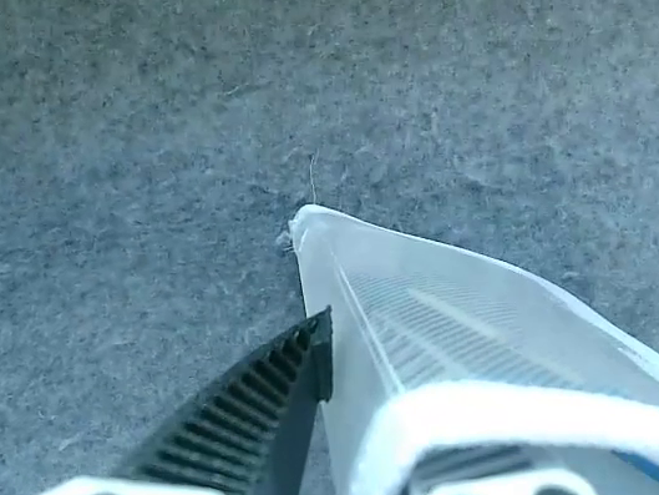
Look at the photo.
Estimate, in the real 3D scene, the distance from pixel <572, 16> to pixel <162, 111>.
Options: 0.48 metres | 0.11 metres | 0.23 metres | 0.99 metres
0.23 metres
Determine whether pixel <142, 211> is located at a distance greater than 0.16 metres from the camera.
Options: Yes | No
Yes
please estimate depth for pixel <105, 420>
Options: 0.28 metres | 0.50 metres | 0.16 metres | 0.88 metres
0.28 metres
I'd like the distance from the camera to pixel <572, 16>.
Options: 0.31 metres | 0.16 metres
0.31 metres
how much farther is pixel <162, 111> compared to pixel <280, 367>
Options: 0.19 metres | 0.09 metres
0.19 metres
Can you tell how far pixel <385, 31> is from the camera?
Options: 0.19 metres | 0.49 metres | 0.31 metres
0.31 metres
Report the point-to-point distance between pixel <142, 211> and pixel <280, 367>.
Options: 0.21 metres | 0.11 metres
0.21 metres
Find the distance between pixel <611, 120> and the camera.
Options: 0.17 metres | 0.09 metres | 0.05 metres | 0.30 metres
0.30 metres
